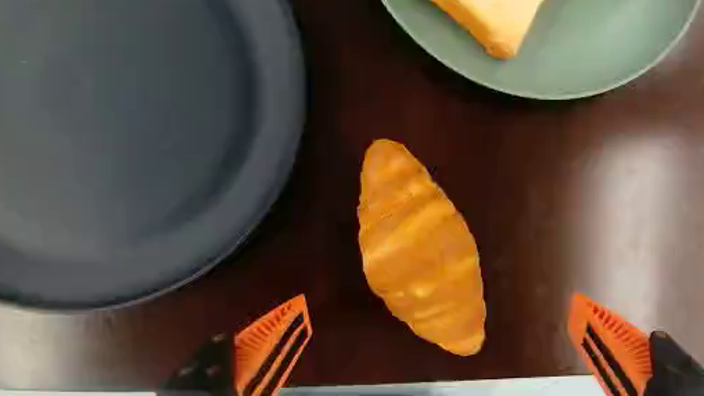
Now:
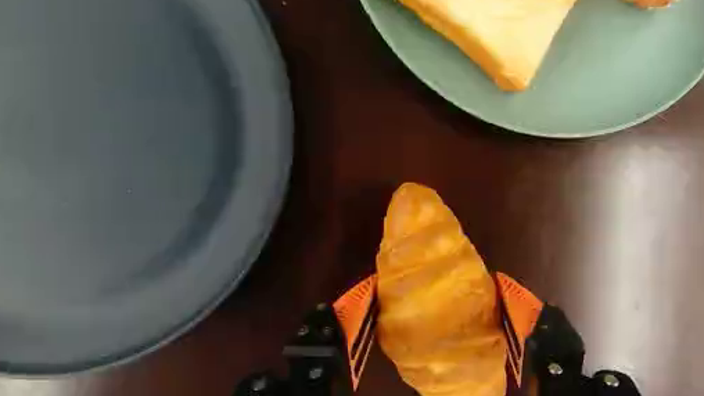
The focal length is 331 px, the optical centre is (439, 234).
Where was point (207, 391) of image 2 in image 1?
[224, 332]
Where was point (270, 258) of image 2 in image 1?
[283, 209]
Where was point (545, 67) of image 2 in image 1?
[532, 37]
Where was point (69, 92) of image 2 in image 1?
[103, 55]
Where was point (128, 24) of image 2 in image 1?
out of view
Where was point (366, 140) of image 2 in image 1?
[370, 103]
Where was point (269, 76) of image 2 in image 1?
[283, 41]
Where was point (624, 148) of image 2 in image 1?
[606, 113]
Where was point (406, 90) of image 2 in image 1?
[406, 58]
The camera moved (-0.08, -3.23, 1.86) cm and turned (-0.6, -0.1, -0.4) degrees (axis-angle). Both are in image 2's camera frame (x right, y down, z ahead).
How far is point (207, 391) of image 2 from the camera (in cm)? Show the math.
In image 1: (224, 332)
Lens distortion: small
Without the rotation = (224, 332) rotated by (0.6, 0.1, 0.4) degrees = (225, 327)
Disparity in y = 327 - 391 = -64 px
Pixels from centre = 327 - 234 = 93 px
Depth = (focal length * move down - pixels from centre * move ahead) / disparity = (331 * (-3.23) - 93 * 1.86) / (-64) = (-1069.13 - 172.98) / (-64) = -1242.11 / (-64) = 19.4 cm
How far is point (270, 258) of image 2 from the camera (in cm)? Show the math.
In image 1: (283, 209)
Lens distortion: small
Without the rotation = (283, 209) rotated by (0.6, 0.1, 0.4) degrees = (284, 204)
Disparity in y = 204 - 258 = -54 px
Pixels from centre = 204 - 234 = -30 px
Depth = (focal length * move down - pixels from centre * move ahead) / disparity = (331 * (-3.23) - (-30) * 1.86) / (-54) = (-1069.13 - (-55.8)) / (-54) = -1013.33 / (-54) = 18.8 cm
